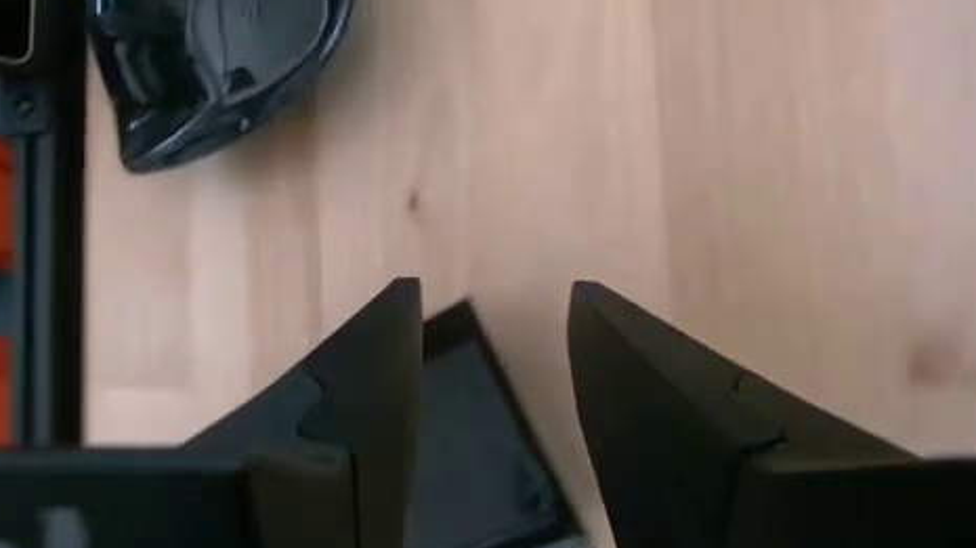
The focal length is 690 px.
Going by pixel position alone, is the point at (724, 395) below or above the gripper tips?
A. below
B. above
A.
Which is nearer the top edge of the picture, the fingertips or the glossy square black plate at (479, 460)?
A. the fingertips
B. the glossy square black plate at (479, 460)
A.
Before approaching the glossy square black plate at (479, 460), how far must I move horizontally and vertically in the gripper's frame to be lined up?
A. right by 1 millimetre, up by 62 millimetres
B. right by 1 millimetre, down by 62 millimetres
B.
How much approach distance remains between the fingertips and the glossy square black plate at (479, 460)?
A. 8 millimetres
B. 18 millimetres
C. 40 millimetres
C.
